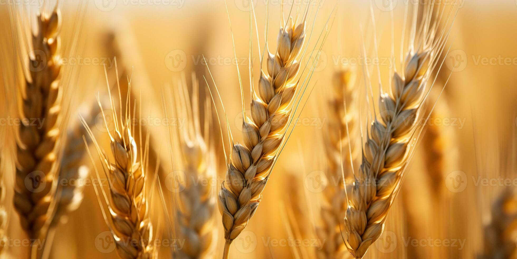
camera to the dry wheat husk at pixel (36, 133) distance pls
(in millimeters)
119

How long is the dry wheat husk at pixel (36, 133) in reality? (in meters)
0.088

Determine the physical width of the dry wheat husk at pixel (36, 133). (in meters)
0.016

